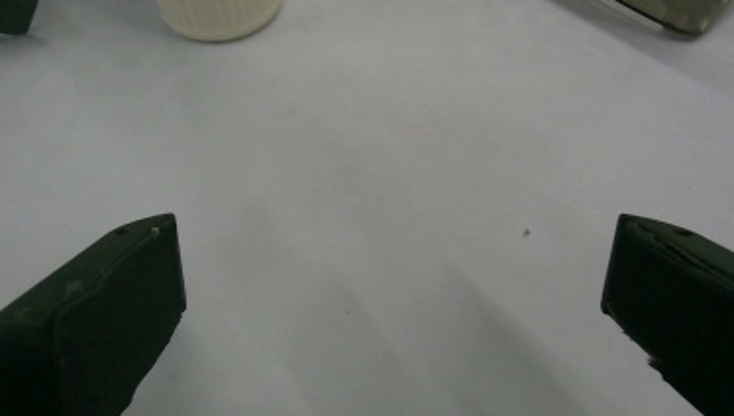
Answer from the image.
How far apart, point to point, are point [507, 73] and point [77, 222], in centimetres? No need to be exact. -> roughly 17 cm
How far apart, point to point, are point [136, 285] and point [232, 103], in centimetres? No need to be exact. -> roughly 11 cm
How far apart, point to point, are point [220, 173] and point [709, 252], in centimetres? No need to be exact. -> roughly 14 cm
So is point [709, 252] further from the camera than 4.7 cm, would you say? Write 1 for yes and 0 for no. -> 1
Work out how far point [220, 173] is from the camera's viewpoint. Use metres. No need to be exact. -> roughly 0.15 m
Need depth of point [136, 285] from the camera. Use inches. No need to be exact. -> roughly 3 in
